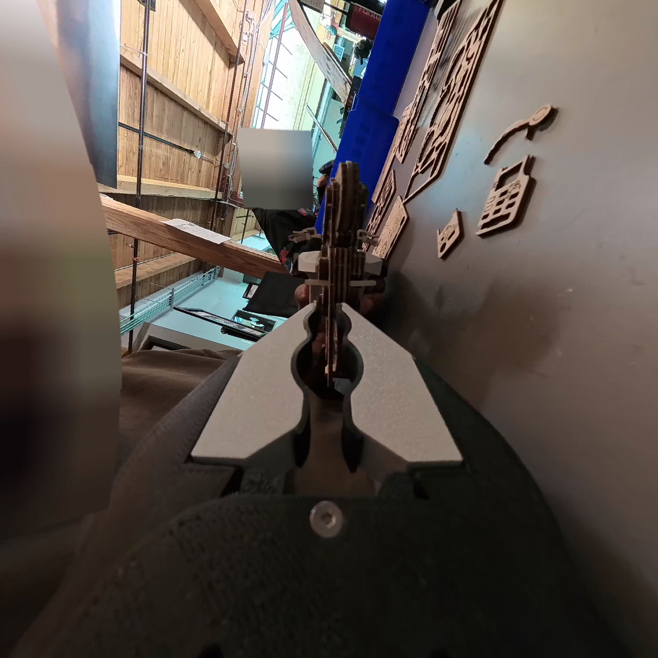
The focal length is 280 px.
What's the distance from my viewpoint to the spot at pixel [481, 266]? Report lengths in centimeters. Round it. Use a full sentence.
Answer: In this image, the depth of the spot at pixel [481, 266] is roughly 14 cm.
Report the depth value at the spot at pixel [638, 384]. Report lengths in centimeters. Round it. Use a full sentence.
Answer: From the lens, the spot at pixel [638, 384] is about 7 cm away.
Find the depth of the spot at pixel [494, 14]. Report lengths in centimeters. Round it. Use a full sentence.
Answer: From the lens, the spot at pixel [494, 14] is about 23 cm away.
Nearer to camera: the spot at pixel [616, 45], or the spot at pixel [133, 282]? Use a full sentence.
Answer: Looking at the spot at pixel [616, 45] and the spot at pixel [133, 282], what sits nearer the lens is the spot at pixel [616, 45].
